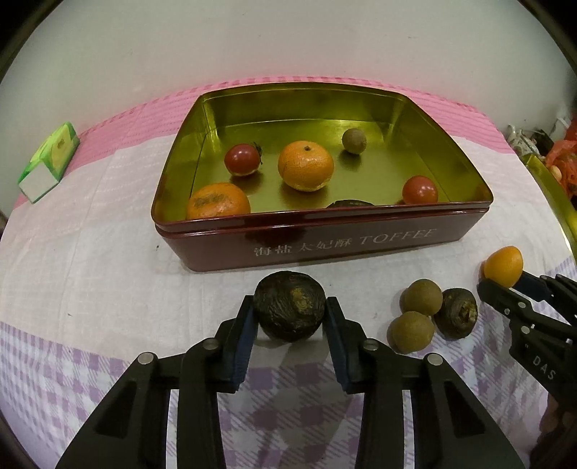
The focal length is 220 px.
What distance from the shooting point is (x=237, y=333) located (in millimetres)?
84

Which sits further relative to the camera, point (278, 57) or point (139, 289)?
point (278, 57)

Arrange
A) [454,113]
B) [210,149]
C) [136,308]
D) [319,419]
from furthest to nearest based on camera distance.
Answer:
[454,113] > [210,149] > [136,308] > [319,419]

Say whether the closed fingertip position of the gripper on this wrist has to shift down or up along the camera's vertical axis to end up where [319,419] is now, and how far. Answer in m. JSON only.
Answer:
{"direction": "down", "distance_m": 0.062}

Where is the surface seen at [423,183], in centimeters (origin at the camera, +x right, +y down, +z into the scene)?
(10.4, -4.6, 14.5)

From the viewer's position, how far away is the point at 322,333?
0.12m

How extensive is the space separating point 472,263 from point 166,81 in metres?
0.50

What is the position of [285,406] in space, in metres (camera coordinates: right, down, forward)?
(-0.002, 0.089, 0.098)

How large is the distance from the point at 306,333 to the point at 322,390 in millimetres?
39

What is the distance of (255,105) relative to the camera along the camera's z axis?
0.20m

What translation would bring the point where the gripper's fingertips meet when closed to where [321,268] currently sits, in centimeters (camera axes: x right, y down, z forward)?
(2.1, -1.9, 0.9)

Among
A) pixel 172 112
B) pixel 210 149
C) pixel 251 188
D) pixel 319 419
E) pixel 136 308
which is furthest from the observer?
pixel 172 112

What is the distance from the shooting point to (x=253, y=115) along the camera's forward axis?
0.21 meters

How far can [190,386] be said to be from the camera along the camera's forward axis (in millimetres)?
54

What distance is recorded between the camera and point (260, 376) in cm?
10.7

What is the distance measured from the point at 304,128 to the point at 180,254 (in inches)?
7.36

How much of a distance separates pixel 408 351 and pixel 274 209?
133 millimetres

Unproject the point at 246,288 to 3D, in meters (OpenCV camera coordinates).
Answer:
(-0.026, 0.027, 0.133)

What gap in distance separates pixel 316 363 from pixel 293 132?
21.4 centimetres

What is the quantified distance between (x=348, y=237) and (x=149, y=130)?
0.988 ft

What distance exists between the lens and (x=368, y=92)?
0.645 ft

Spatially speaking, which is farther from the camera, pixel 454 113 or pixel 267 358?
pixel 454 113

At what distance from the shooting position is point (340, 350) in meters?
0.08

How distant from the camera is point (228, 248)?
0.12m

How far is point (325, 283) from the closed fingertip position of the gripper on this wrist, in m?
0.03

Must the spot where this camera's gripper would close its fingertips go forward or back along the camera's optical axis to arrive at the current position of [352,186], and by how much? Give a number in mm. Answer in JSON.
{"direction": "forward", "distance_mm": 46}

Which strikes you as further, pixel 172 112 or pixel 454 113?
pixel 454 113
